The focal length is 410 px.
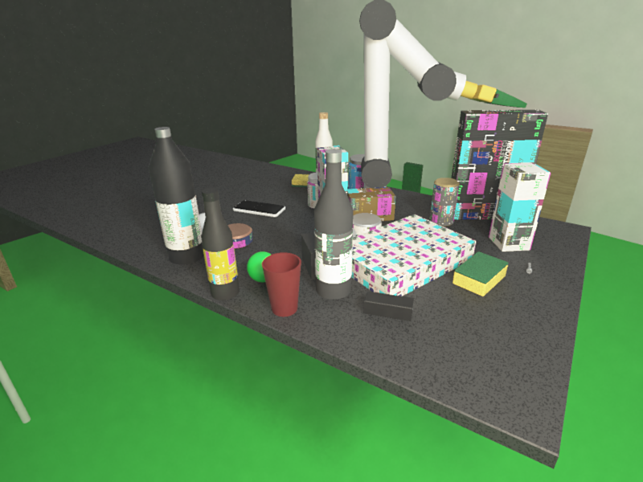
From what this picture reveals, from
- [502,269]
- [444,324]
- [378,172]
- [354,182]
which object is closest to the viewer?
[444,324]

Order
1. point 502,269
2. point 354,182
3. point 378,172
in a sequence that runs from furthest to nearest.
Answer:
point 354,182 → point 378,172 → point 502,269

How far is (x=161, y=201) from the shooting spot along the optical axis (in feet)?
2.956

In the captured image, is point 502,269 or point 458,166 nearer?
point 502,269

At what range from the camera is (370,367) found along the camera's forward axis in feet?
2.225

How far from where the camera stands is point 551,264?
953 millimetres

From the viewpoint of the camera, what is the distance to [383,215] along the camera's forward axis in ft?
3.815

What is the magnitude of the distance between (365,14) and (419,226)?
0.538 m

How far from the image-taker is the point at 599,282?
2.465 metres

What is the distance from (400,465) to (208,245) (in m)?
1.165

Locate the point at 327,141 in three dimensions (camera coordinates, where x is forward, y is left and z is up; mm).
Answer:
(1407, -21, 342)

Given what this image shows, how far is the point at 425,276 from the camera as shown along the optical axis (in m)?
0.878

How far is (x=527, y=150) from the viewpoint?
1074 millimetres

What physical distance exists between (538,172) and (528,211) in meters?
0.095

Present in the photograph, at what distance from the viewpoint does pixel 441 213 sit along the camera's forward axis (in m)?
1.112

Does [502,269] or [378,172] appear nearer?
[502,269]

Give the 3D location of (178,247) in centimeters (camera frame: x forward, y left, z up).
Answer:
(95.2, 33.2, -1.4)

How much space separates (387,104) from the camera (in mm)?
1130

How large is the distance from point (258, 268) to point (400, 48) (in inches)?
26.60

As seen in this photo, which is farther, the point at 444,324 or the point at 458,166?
the point at 458,166

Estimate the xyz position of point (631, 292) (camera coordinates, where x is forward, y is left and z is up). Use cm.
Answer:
(237.5, -180.2, -29.7)

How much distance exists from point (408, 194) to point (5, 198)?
1.343 metres

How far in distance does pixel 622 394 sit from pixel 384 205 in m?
1.454
